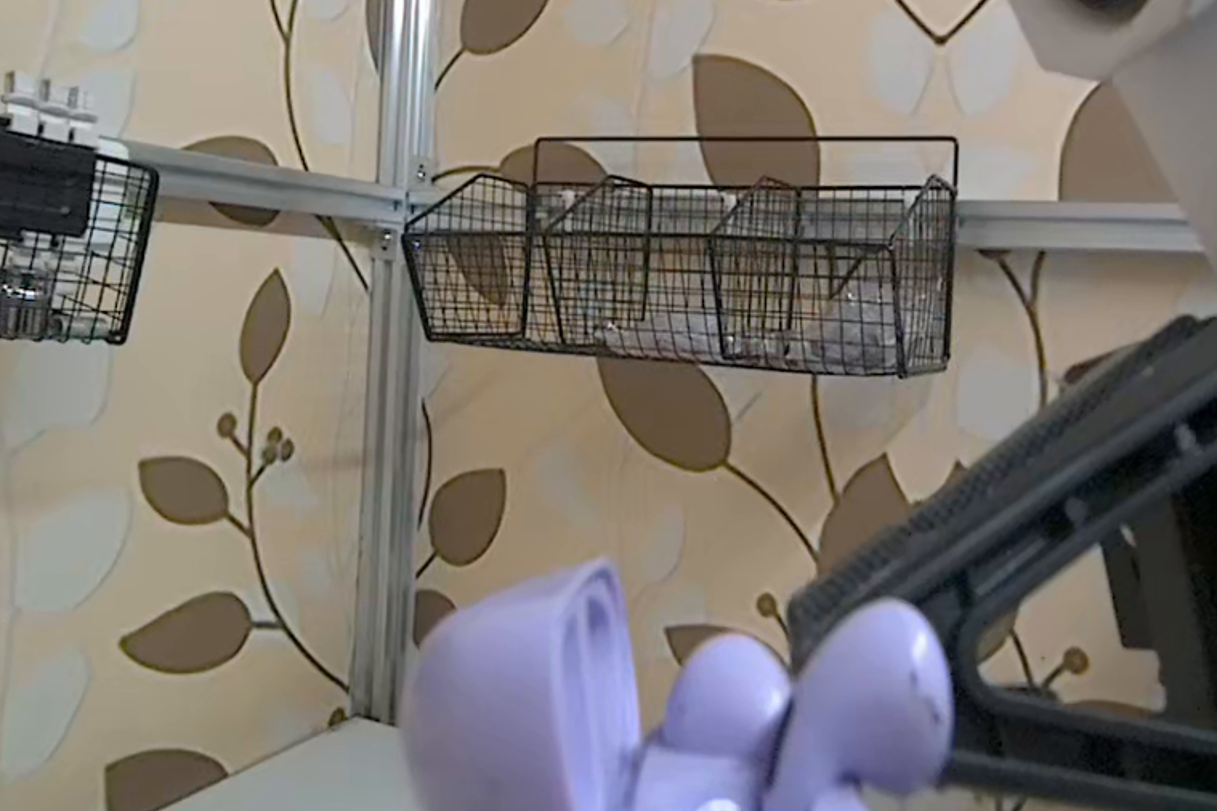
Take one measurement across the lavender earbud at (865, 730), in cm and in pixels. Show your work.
Actual span ~ 1.3 cm
Opposite edges: (788, 709), (947, 753)
Span in the image = sqrt((947 - 788)**2 + (753 - 709)**2) = 165 px
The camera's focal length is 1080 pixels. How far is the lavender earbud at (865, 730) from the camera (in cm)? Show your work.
Distance = focal length * actual span / span in the image = 1080 * 1.3 / 165 = 8.5 cm
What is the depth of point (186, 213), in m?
0.768
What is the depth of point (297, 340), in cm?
86.7
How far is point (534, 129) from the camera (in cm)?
91.4
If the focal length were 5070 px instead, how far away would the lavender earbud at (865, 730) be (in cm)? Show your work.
Distance = focal length * actual span / span in the image = 5070 * 1.3 / 165 = 39.9 cm
